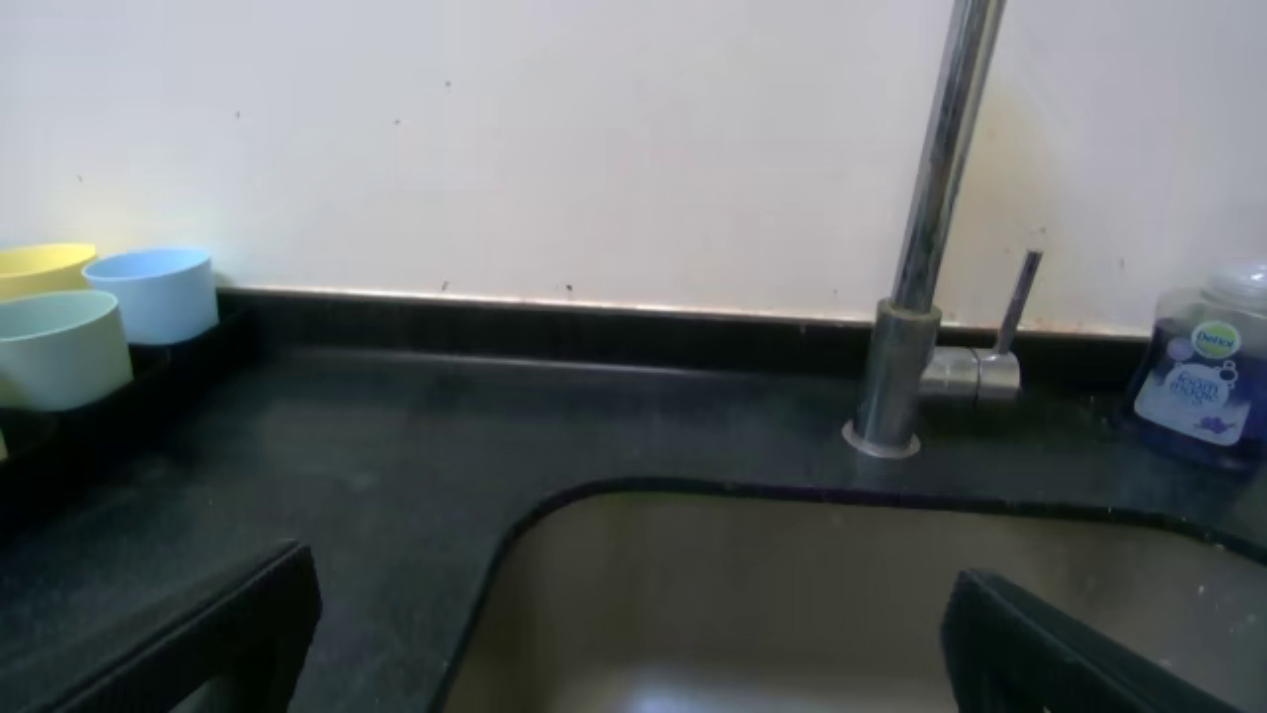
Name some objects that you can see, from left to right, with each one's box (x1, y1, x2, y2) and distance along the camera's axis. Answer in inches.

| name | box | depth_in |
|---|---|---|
| light green cup | [0, 289, 133, 410] | 14.5 |
| yellow cup | [0, 244, 95, 299] | 20.2 |
| black tray | [0, 311, 257, 539] | 14.0 |
| blue cup | [83, 248, 218, 345] | 18.1 |
| sink basin | [438, 493, 1267, 713] | 13.0 |
| metal faucet | [843, 0, 1041, 458] | 15.6 |

